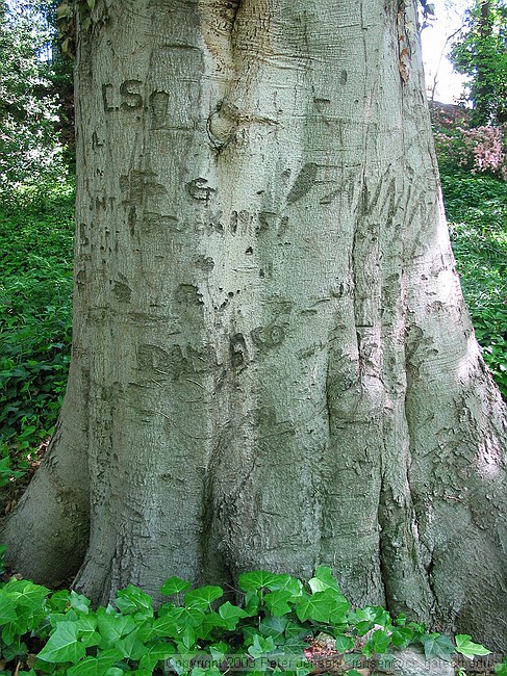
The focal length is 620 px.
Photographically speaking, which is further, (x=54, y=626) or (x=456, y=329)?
(x=456, y=329)

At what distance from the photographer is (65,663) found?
196 cm

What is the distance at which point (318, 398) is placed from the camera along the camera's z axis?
2246 millimetres

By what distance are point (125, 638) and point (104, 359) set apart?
949mm

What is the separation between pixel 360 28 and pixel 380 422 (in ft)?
4.54

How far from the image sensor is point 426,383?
8.19ft

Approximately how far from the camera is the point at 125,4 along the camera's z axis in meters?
2.06

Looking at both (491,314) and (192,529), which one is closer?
(192,529)

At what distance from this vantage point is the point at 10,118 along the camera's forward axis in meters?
12.3

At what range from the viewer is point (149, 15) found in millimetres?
2020

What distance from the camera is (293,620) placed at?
6.84 ft

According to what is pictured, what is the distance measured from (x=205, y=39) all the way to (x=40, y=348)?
3453mm

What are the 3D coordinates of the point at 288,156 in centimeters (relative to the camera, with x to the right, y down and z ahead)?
(12, -62, 212)

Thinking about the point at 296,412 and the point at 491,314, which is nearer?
the point at 296,412

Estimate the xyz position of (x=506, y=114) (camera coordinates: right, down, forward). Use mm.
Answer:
(5978, -5277, 14742)

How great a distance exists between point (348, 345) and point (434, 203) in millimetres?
743

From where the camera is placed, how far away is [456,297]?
2602 mm

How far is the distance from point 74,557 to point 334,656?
1317mm

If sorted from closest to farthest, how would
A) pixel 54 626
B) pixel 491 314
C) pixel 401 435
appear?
pixel 54 626
pixel 401 435
pixel 491 314

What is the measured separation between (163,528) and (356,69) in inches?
69.4

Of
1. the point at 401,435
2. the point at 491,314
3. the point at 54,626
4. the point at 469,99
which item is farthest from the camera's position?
the point at 469,99

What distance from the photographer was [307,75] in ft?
6.87

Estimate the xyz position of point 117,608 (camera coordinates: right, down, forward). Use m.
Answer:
(-0.50, 1.00, 2.29)
